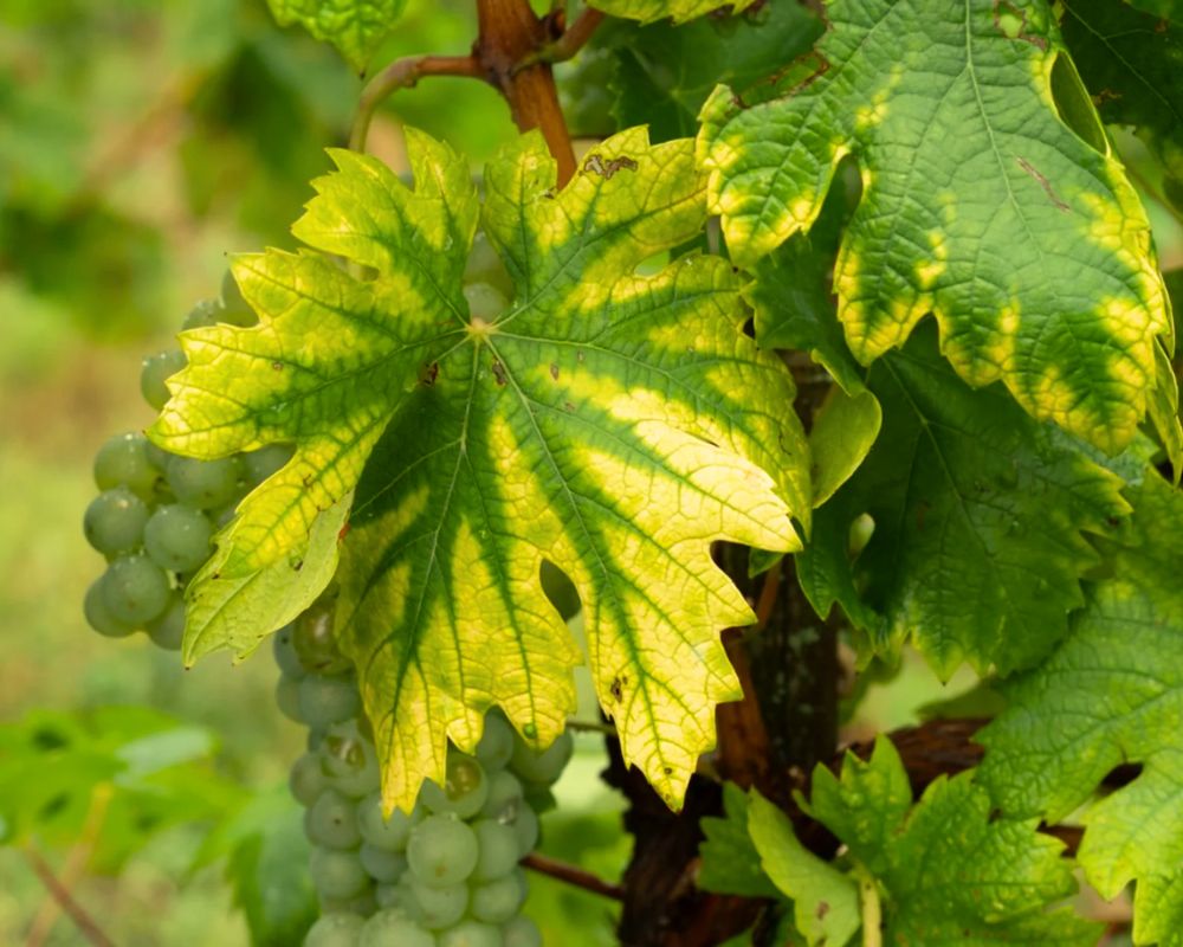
Query: How wide is the unripe grape berry seen at (135, 590) from the gripper's point of view?
Result: About 1.4 cm.
Query: Tell me how far into the scene the grape leaf seen at (508, 442) sits, measured from the camera.
Result: About 42.5 cm.
Query: check: width of the grape leaf seen at (508, 442) < 20 cm? True or false?
Result: True.
